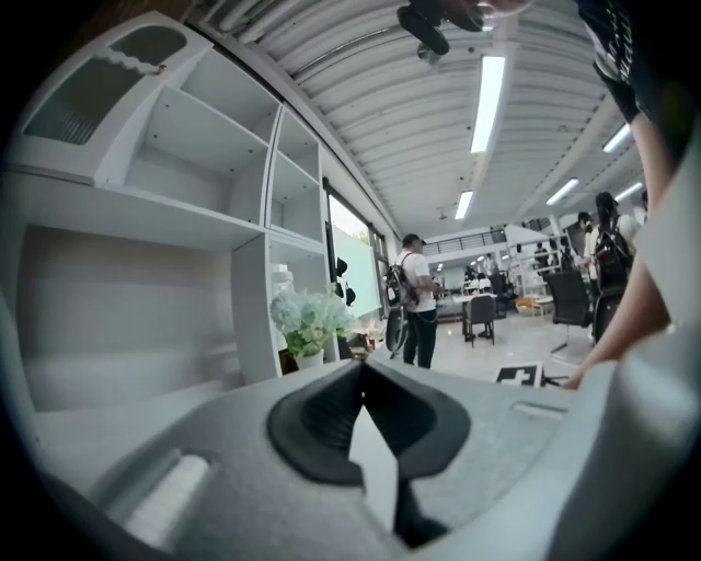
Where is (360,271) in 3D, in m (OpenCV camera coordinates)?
(0.063, -0.101, 2.504)

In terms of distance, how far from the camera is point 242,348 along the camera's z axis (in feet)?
1.443

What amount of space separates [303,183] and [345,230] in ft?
5.383

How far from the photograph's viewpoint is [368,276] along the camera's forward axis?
2.761 meters

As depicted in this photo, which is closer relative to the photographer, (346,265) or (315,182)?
(315,182)

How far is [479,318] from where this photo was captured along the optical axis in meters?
1.961

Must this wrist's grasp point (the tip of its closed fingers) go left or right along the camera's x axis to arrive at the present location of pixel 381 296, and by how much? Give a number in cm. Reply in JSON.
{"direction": "right", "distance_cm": 46.8}

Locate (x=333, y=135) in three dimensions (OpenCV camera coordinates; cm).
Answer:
(-23.7, -145.2, 136.3)

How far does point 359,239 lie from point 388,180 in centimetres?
105.7

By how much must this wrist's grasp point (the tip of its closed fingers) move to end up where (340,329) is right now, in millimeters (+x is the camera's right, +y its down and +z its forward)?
(-36, 33, 158)

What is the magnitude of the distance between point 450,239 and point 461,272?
858 mm

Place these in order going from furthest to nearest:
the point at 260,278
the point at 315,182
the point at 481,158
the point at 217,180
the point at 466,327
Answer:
the point at 466,327 → the point at 481,158 → the point at 315,182 → the point at 217,180 → the point at 260,278

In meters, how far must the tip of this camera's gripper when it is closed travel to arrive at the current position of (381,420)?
0.045

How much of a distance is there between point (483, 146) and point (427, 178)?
3.543ft

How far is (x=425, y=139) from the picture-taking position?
1.563 m

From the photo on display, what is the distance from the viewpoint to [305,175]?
60.2cm

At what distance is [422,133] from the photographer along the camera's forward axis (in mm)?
1469

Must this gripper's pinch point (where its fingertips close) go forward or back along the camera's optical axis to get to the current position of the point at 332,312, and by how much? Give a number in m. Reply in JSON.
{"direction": "forward", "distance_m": 0.146}

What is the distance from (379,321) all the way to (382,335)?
0.794 ft

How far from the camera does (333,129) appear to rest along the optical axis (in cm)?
137.3

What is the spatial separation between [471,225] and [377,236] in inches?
91.14

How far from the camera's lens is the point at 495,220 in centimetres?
315.1

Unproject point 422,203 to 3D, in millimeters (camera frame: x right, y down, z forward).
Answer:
(1311, -1497, 3020)

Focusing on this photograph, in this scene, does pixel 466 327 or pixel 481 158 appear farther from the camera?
pixel 466 327

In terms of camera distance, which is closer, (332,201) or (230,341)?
(230,341)

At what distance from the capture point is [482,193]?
2563 millimetres

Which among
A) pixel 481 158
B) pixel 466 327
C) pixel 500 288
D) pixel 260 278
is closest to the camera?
pixel 260 278
